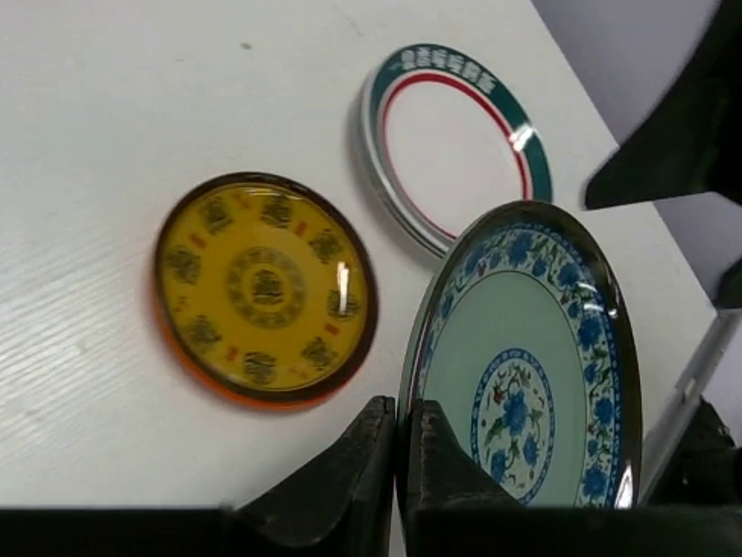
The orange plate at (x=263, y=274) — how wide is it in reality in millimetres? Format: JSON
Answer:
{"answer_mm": 148}
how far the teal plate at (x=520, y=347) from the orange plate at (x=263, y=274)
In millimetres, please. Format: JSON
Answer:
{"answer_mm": 232}
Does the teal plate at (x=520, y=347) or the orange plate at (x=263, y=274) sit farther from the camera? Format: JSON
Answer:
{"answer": "orange plate"}
